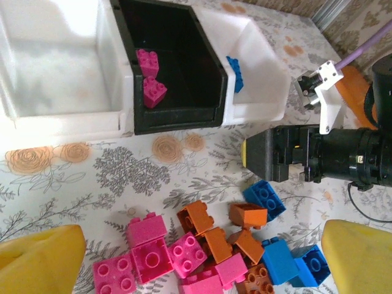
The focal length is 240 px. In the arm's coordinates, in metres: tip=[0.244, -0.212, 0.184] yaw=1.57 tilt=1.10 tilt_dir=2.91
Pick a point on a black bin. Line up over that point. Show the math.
Black bin: pixel (178, 116)
Where the gripper would land: (135, 275)
Gap right in the picture: about 0.025 m
Gap up in the picture: about 0.170 m
Picture right, in the arm's axes = (cos(yaw), sin(yaw)) = (cos(1.57), sin(1.57)) = (0.001, 1.000)
Picture up, in the arm's axes = (-sin(yaw), cos(yaw)) = (-1.000, 0.001)
Move = gap right * picture right + gap up * picture up = 0.025 * (0.001, 1.000) + 0.170 * (-1.000, 0.001) = (-0.170, 0.025) m
Target = tip + move = (0.244, -0.212) + (-0.170, 0.025) = (0.074, -0.187) m
Length of the move = sqrt((-0.170)^2 + 0.025^2) = 0.172 m
Lined up before moving (within 0.02 m)? 0.172 >= 0.02, so no
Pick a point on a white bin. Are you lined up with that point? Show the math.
White bin: pixel (257, 92)
Where the gripper would land: (135, 275)
Gap right in the picture: about 0.168 m
Gap up in the picture: about 0.283 m
Picture right, in the arm's axes = (cos(yaw), sin(yaw)) = (cos(1.57), sin(1.57)) = (0.001, 1.000)
Picture up, in the arm's axes = (-sin(yaw), cos(yaw)) = (-1.000, 0.001)
Move = gap right * picture right + gap up * picture up = 0.168 * (0.001, 1.000) + 0.283 * (-1.000, 0.001) = (-0.283, 0.168) m
Target = tip + move = (0.244, -0.212) + (-0.283, 0.168) = (-0.039, -0.044) m
Length of the move = sqrt((-0.283)^2 + 0.168^2) = 0.329 m
Lined up (within 0.02 m)? 0.329 >= 0.02, so no
